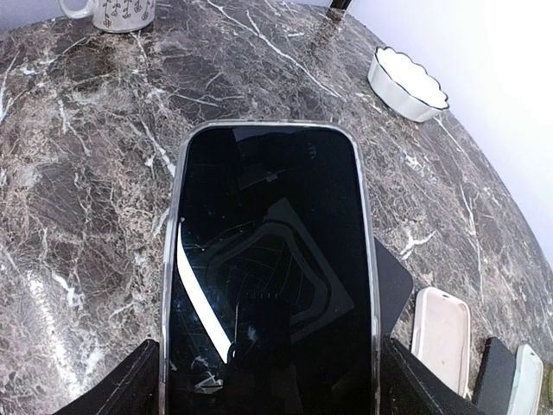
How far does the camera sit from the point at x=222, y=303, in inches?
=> I'd say 3.6 in.
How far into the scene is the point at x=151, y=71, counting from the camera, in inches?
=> About 10.8 in.
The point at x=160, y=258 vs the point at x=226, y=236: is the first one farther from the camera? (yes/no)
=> yes
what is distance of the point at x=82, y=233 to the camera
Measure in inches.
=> Close to 7.0 in.
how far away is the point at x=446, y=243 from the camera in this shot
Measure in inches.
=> 11.3 in, roughly.
